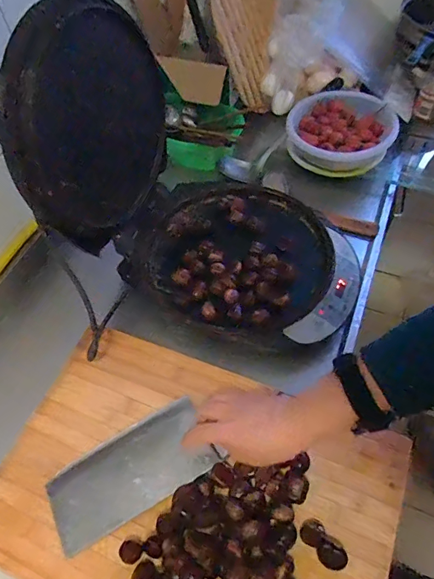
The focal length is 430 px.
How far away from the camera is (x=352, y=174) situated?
806 millimetres

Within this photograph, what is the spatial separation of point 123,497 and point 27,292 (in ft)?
1.220

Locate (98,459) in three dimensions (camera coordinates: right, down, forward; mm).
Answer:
(-148, 214, 536)

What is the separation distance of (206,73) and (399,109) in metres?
0.397

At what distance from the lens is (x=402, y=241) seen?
59.06 inches

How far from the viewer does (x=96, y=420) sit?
1.867 ft

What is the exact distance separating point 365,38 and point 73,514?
1144 millimetres

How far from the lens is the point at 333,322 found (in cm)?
61.5

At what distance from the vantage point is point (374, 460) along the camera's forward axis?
0.516 metres

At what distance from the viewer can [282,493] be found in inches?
19.13

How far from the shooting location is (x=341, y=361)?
42.4 cm

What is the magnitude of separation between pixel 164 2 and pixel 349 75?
39.5 centimetres

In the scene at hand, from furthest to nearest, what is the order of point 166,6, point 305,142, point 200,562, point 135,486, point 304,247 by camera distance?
point 166,6, point 305,142, point 304,247, point 135,486, point 200,562

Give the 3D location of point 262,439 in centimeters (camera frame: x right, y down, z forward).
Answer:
(4.7, 15.2, 43.4)

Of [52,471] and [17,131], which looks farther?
[52,471]

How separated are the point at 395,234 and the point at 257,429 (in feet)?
4.065

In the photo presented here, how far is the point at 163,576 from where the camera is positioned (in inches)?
17.82

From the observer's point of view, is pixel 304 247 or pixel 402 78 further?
pixel 402 78

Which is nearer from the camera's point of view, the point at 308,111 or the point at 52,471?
the point at 52,471

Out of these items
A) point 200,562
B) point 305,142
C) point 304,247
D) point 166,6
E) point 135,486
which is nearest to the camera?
point 200,562

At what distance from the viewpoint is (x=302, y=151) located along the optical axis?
2.554ft

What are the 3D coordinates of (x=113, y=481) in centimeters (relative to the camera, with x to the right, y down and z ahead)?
(-12.6, 23.4, 52.0)

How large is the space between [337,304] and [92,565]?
1.479 feet
